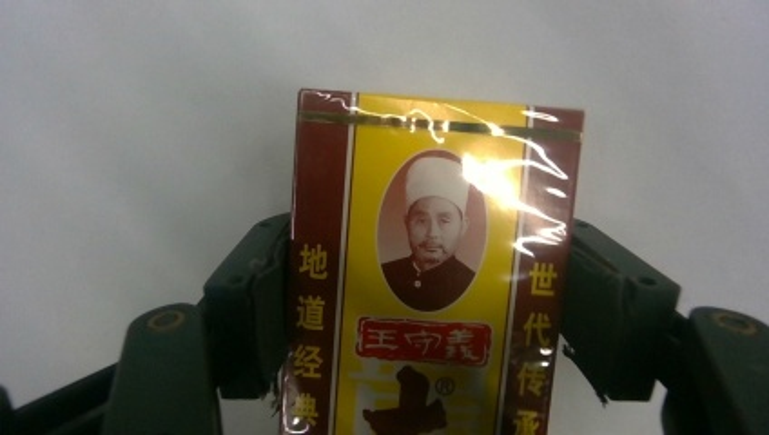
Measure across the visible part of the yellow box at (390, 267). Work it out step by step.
True size ≈ 5.1 cm
Opposite edges: (291, 260), (562, 280)
Apparent size = √((562 - 291)² + (280 - 260)²) = 272 px
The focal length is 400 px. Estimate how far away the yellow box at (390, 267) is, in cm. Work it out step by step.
Depth = focal length · true size / apparent size = 400 · 5.1 / 272 = 7.5 cm
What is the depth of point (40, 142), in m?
0.11
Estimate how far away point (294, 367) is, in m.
0.08
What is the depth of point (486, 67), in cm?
10.2
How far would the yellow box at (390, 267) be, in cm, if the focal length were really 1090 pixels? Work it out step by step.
Depth = focal length · true size / apparent size = 1090 · 5.1 / 272 = 20.4 cm
